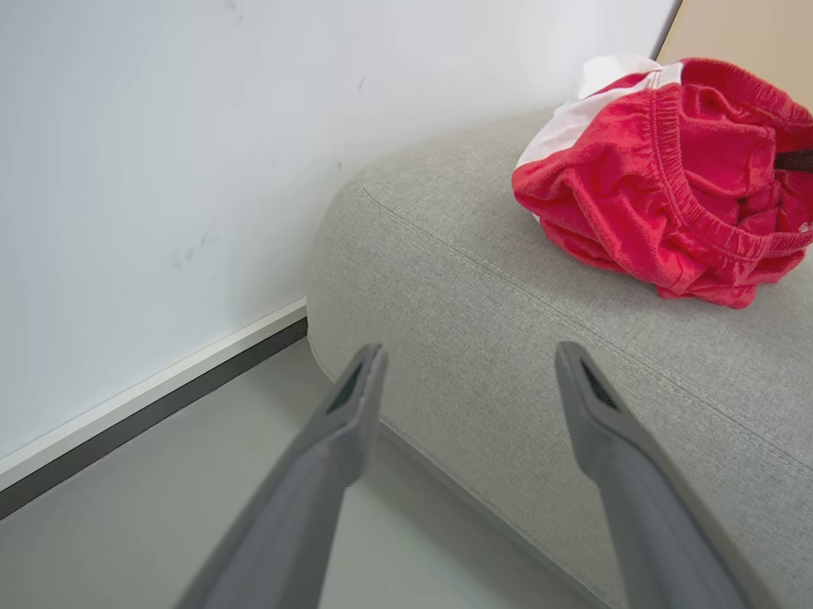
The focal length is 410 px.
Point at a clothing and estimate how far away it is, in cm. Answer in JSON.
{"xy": [655, 193], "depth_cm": 26.1}
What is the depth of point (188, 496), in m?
0.445
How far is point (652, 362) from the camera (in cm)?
28.4
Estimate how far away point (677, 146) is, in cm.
25.0
